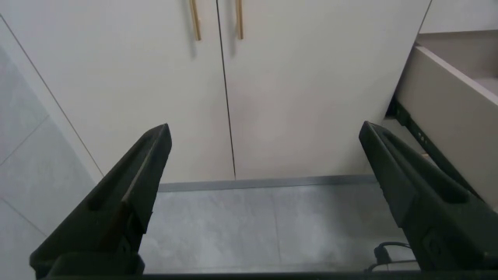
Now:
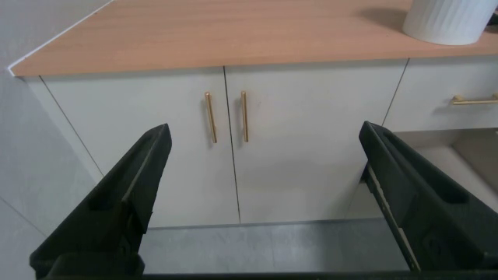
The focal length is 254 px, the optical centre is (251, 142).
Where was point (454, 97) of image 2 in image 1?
out of view
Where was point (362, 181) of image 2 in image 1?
[388, 117]
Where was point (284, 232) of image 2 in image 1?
[289, 193]
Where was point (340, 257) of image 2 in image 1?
[357, 221]
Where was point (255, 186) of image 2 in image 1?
[253, 122]
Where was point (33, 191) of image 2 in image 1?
out of view
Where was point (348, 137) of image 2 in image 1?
[373, 42]
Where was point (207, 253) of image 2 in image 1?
[196, 217]
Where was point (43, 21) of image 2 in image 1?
out of view
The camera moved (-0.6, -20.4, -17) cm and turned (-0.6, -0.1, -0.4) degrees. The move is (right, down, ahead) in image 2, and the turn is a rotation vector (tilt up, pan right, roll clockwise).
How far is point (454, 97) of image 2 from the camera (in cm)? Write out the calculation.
Same point in image 1: out of view, so can't triangulate
Depth ≈ 63.0 cm
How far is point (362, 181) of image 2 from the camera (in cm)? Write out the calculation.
Same point in image 1: (388, 117)
Lens distortion: small
Without the rotation = (388, 117) rotated by (0.6, 0.1, 0.4) degrees = (389, 115)
Shift in y = 115 − 181 = -66 px
Pixels from centre = 115 − 142 = -27 px
Depth = (focal length × move down − pixels from centre × move ahead) / shift = (254 × (-20.4) − (-27) × (-17)) / (-66) = (-5181.6 − 459) / (-66) = -5640.6 / (-66) = 85.5 cm
